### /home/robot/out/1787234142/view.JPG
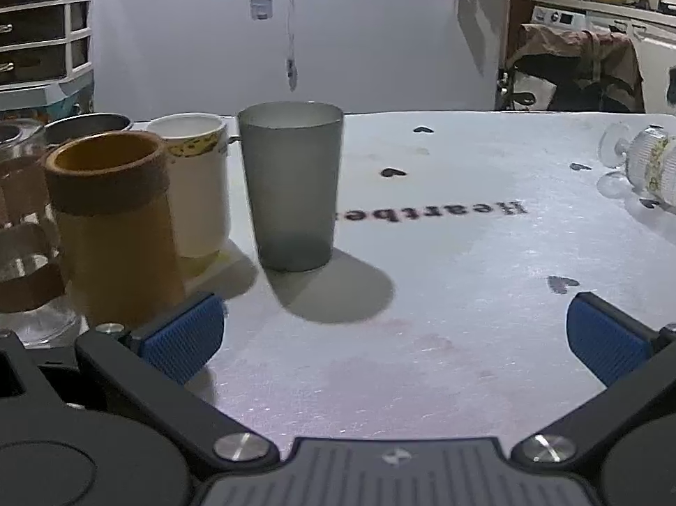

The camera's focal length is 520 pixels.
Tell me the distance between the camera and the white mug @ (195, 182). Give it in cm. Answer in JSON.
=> {"result_cm": 35.2}
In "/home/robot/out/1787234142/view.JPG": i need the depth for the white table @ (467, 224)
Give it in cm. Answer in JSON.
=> {"result_cm": 46.0}
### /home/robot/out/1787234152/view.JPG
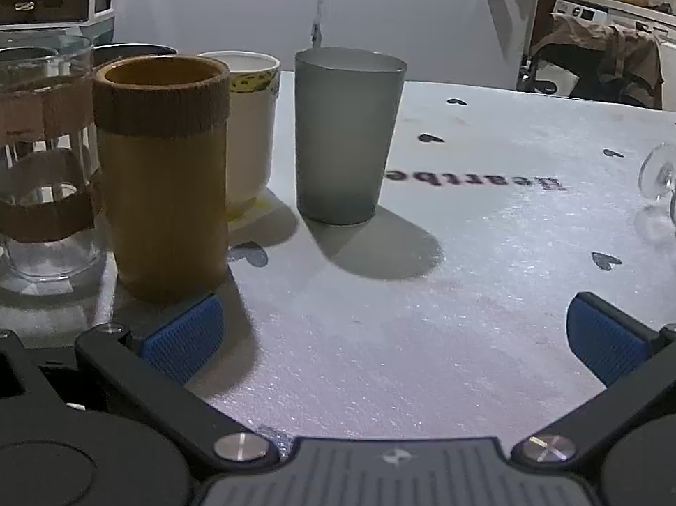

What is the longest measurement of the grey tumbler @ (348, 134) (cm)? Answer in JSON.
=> {"result_cm": 12.9}
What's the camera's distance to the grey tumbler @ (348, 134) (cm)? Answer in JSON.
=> {"result_cm": 33.9}
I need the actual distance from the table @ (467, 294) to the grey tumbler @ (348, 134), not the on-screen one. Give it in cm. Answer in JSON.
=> {"result_cm": 12.7}
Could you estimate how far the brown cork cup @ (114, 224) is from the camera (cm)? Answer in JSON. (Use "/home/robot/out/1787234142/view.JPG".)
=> {"result_cm": 23.8}
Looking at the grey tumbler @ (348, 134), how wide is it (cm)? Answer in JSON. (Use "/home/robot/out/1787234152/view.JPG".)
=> {"result_cm": 6.6}
